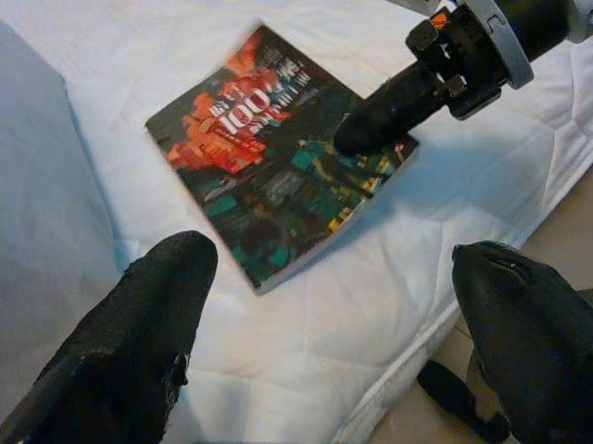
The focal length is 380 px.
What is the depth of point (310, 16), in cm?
46.4
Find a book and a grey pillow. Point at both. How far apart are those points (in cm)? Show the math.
Book: at (246, 138), depth ≈ 33.0 cm
Grey pillow: at (58, 270), depth ≈ 17.0 cm
Offset in the image plane ≈ 11.5 cm
Depth offset = 33.0 - 17.0 = 16.0 cm
Total distance = sqrt(offset in the image plane^2 + depth offset^2) = sqrt(11.5^2 + 16.0^2) = 19.7 cm
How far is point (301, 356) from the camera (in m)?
0.260
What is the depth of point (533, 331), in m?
0.069
